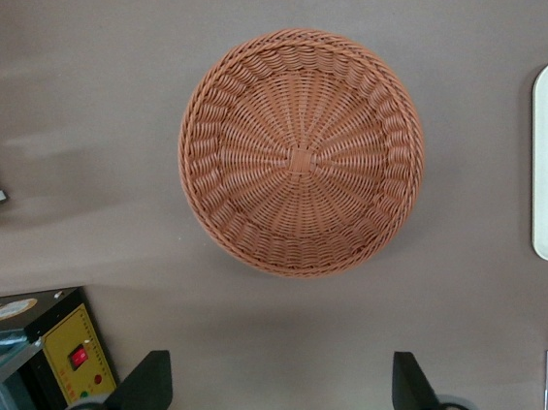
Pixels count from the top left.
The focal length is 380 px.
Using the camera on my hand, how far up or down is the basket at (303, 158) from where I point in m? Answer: up 0.098 m
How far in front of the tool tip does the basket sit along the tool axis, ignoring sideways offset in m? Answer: 0.344 m
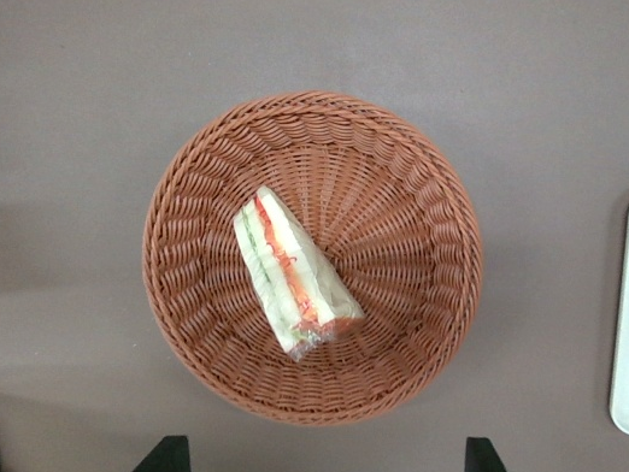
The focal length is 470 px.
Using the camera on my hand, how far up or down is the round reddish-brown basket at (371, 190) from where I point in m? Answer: up 0.101 m
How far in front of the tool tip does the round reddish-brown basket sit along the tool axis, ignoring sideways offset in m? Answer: 0.279 m
